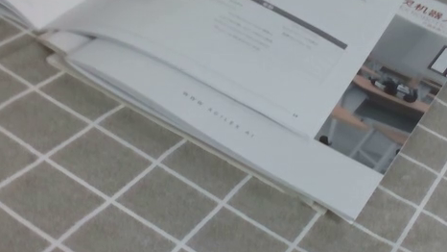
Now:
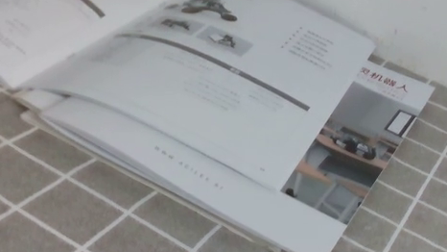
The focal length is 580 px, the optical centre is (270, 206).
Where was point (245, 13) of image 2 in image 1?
out of view
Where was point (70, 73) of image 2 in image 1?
[95, 12]
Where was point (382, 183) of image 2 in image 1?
[423, 128]
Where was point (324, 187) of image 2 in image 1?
[361, 133]
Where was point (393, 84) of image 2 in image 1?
[439, 16]
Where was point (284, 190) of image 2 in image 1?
[318, 138]
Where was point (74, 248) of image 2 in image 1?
[103, 200]
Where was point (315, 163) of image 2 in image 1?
[351, 108]
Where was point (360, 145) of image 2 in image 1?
[400, 86]
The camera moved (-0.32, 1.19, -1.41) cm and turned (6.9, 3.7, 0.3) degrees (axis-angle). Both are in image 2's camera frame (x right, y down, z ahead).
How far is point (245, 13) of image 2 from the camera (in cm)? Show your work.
In image 1: out of view, so can't triangulate
Depth ≈ 55.4 cm
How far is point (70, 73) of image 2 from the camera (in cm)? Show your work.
In image 1: (95, 12)
Lens distortion: small
Without the rotation = (95, 12) rotated by (-6.9, -3.7, -0.3) degrees = (59, 85)
Shift in y = 85 − 73 = 12 px
Pixels from centre = 85 − 206 = -121 px
Depth = (focal length × move down − pixels from centre × move ahead) / shift = (580 × 1.19 − (-121) × (-1.41)) / 12 = (690.2 − 170.61) / 12 = 519.59 / 12 = 43.3 cm
